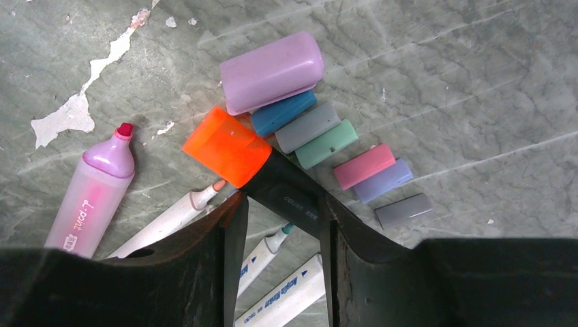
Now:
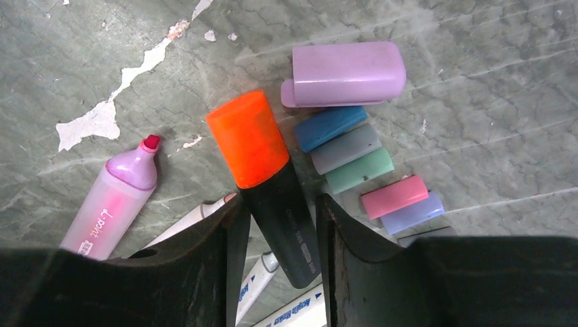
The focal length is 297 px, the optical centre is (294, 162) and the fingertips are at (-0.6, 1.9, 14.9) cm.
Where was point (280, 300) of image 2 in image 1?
[269, 282]
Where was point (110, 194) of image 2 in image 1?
[89, 185]
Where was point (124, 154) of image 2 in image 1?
[100, 145]
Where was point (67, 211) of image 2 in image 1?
[50, 209]
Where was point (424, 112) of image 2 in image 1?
[382, 81]
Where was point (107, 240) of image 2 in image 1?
[91, 233]
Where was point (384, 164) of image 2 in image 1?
[349, 136]
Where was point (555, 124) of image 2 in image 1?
[506, 83]
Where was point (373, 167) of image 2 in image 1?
[338, 140]
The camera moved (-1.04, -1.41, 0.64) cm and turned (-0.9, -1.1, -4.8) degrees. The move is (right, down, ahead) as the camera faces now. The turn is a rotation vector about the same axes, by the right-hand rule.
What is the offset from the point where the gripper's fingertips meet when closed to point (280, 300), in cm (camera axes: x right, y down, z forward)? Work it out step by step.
Same point in image 1: (269, 282)
Lens distortion: small
Corrected for the turn = (269, 282) rotated by (0.9, 1.1, 4.8) degrees = (265, 274)
Disparity in y = 274 - 300 = -26 px
Pixels from centre = 274 - 162 = 112 px
Depth = (focal length * move down - pixels from centre * move ahead) / disparity = (297 * (-1.41) - 112 * 0.64) / (-26) = (-418.77 - 71.68) / (-26) = -490.45 / (-26) = 18.9 cm
Right of the camera = (x - centre x) * depth / focal length = (280 - 294) * 18.9 / 297 = -0.9 cm
Down from the camera = (y - centre y) * depth / focal length = (300 - 162) * 18.9 / 297 = 8.8 cm
Offset = (right, down, depth) - fingertips = (-0.9, 8.8, 18.9) - (-0.6, 1.9, 14.9) = (-0.3, 6.9, 4.0) cm
Is that point where the fingertips would close? no
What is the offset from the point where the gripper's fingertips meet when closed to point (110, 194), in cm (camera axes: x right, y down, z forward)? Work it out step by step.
Same point in image 1: (89, 185)
Lens distortion: small
Corrected for the turn = (89, 185) rotated by (0.9, 1.1, 4.8) degrees = (96, 163)
Disparity in y = 163 - 194 = -31 px
Pixels from centre = 163 - 162 = 1 px
Depth = (focal length * move down - pixels from centre * move ahead) / disparity = (297 * (-1.41) - 1 * 0.64) / (-31) = (-418.77 - 0.64) / (-31) = -419.41 / (-31) = 13.5 cm
Right of the camera = (x - centre x) * depth / focal length = (110 - 294) * 13.5 / 297 = -8.4 cm
Down from the camera = (y - centre y) * depth / focal length = (194 - 162) * 13.5 / 297 = 1.5 cm
Offset = (right, down, depth) - fingertips = (-8.4, 1.5, 13.5) - (-0.6, 1.9, 14.9) = (-7.8, -0.4, -1.4) cm
Is that point where the fingertips would close? no
